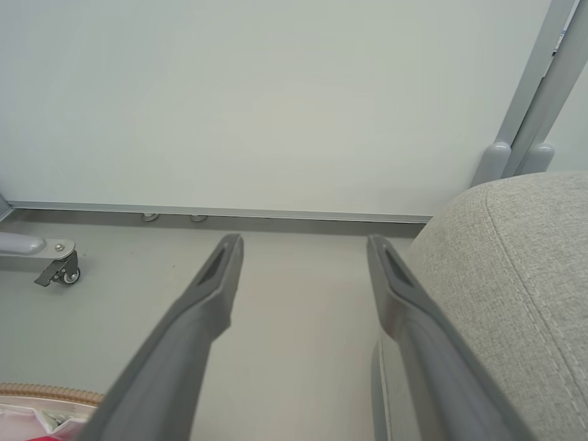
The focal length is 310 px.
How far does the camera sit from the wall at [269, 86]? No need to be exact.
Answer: 45 cm.
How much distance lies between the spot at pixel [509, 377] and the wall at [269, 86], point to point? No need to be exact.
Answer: Just about 43 cm.
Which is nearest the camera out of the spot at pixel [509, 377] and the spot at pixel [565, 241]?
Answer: That would be the spot at pixel [509, 377].
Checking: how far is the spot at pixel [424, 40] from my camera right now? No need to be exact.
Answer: It's about 40 cm away.
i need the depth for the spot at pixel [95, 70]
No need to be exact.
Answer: Close to 45 cm.
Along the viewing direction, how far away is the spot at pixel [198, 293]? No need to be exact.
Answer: About 8 cm from the camera.
